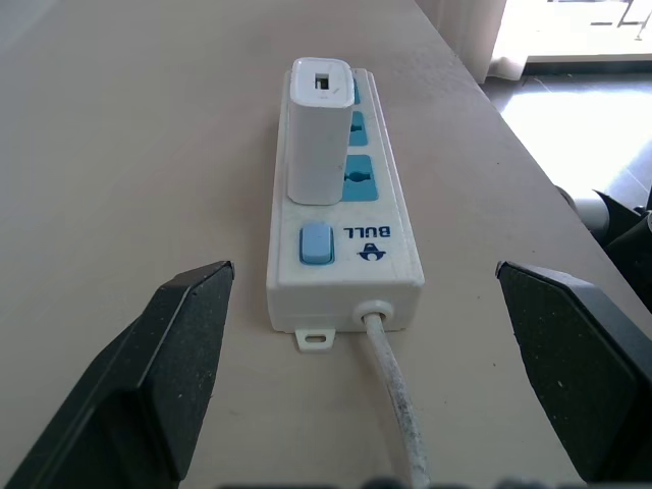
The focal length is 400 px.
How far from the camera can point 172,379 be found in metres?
0.07

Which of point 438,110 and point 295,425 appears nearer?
point 295,425

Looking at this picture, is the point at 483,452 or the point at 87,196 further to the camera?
the point at 87,196

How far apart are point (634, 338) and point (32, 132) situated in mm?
318

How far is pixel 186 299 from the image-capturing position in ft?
0.25

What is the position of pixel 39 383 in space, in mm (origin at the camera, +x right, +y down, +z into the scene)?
(-111, 53, 153)

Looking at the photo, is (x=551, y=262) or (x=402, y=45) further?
(x=402, y=45)

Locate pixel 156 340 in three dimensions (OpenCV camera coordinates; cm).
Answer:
(-2.8, 1.5, 6.5)

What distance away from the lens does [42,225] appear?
0.672ft

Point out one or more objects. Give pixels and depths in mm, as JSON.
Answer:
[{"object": "blue switch", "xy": [315, 245], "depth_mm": 152}, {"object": "charger", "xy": [319, 130], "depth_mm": 143}]

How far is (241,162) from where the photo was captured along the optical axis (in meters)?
0.24

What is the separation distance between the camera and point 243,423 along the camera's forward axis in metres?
0.14

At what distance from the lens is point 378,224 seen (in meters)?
0.16

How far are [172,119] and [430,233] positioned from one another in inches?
7.35

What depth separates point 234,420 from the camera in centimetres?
14.6

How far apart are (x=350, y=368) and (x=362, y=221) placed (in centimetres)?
5.9

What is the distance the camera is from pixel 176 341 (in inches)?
2.72

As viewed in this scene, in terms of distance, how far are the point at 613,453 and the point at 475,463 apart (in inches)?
3.44
